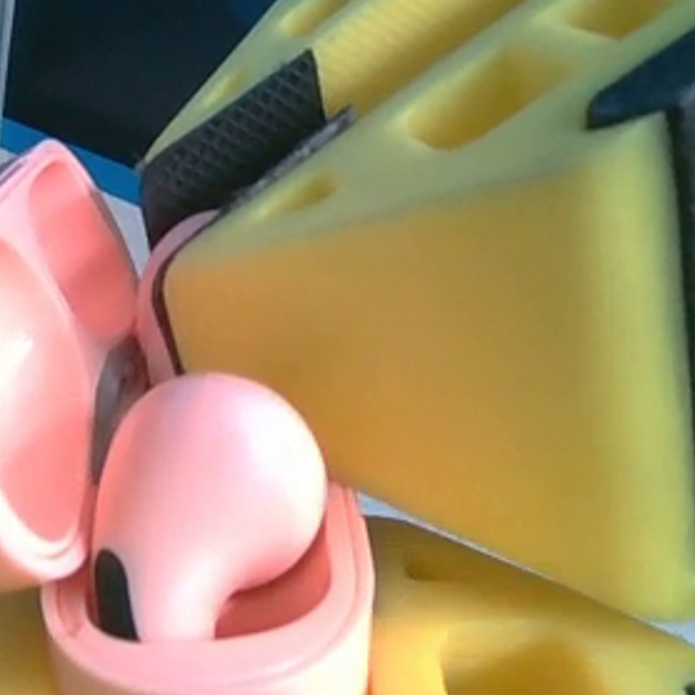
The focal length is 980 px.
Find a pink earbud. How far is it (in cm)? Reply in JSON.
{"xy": [203, 493], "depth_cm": 5.8}
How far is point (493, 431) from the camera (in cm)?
6.3
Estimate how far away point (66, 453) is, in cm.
6.7
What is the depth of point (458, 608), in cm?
6.8
